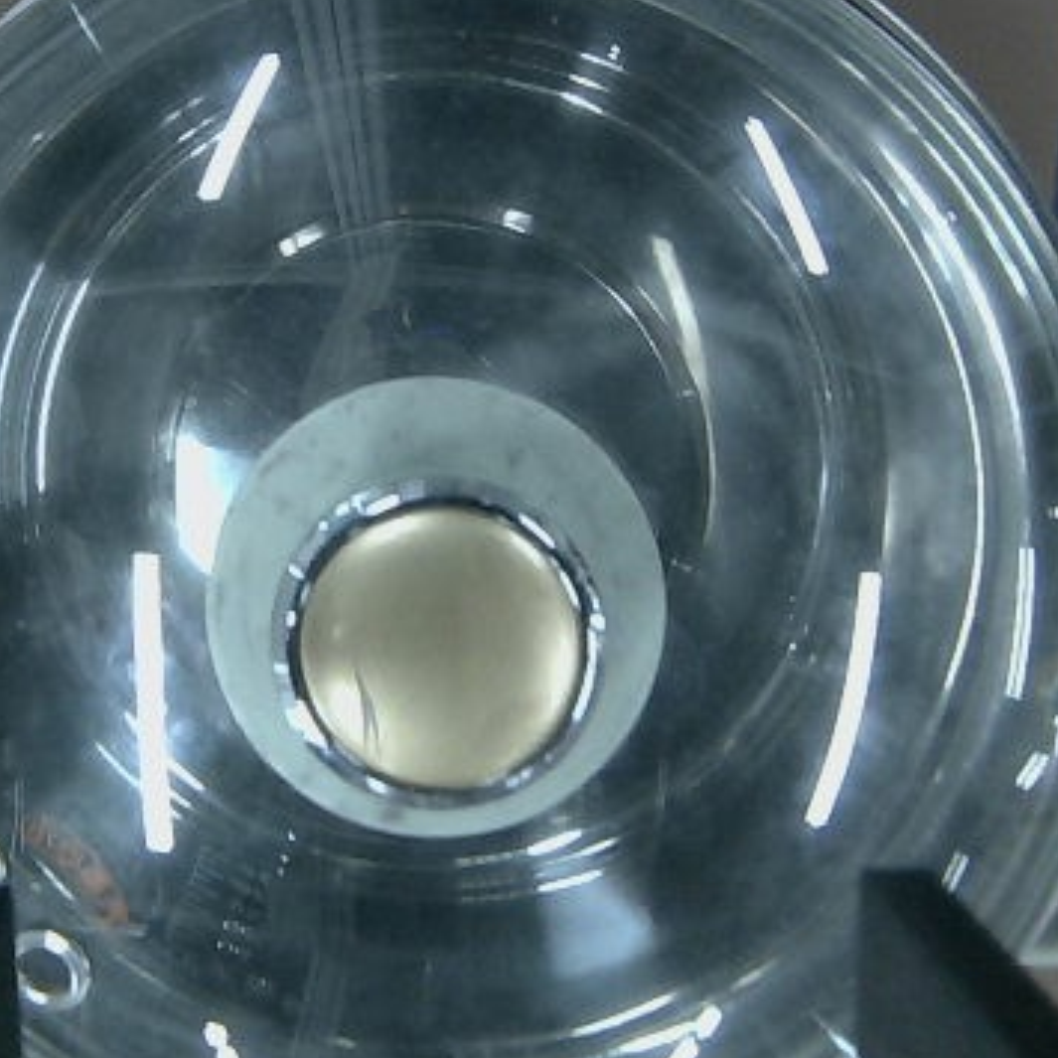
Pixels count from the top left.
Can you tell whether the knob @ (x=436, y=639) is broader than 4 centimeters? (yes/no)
Yes
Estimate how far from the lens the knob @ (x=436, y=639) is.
Around 18.4 centimeters
